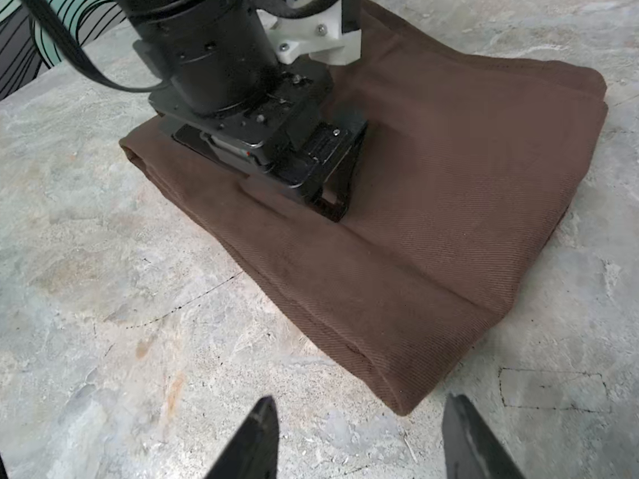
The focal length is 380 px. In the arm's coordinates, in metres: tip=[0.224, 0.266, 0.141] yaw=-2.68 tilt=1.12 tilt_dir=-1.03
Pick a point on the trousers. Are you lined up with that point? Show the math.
Trousers: pixel (447, 217)
Where the gripper would land, going straight down: (393, 460)
Gap right in the image ≈ 0.047 m
Gap up in the image ≈ 0.131 m
Image right, in the arm's axes = (cos(yaw), sin(yaw)) = (cos(-2.68), sin(-2.68)) = (-0.895, -0.445)
Image up, in the arm's axes = (-sin(yaw), cos(yaw)) = (0.445, -0.895)
Move = gap right × image right + gap up × image up = 0.047 × (-0.895, -0.445) + 0.131 × (0.445, -0.895) = (0.016, -0.138) m
New position = tip + move = (0.224, 0.266) + (0.016, -0.138) = (0.240, 0.128) m
Length of the move = √(0.016² + (-0.138)²) = 0.139 m
Lined up (within 0.02 m)? 0.139 ≥ 0.02, so no
